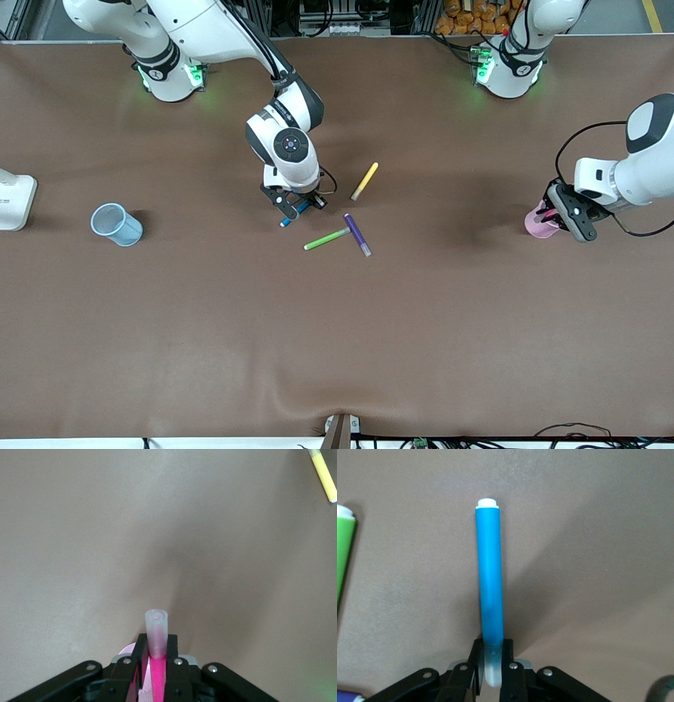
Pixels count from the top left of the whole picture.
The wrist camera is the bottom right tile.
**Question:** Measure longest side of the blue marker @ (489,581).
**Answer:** Maybe 5.3 inches.

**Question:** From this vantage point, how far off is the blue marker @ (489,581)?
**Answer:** Approximately 5.3 inches.

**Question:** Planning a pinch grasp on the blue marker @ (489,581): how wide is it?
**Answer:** Probably around 0.6 inches.

